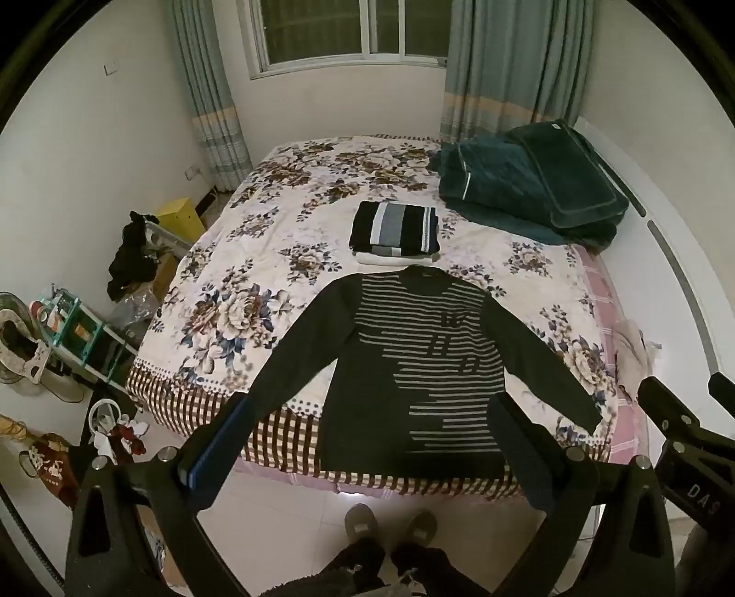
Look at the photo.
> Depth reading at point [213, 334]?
About 73 centimetres from the camera.
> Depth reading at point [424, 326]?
About 71 centimetres from the camera.
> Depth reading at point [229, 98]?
About 129 centimetres from the camera.
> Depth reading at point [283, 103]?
About 138 centimetres from the camera.
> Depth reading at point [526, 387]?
About 60 centimetres from the camera.
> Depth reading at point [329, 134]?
About 155 centimetres from the camera.
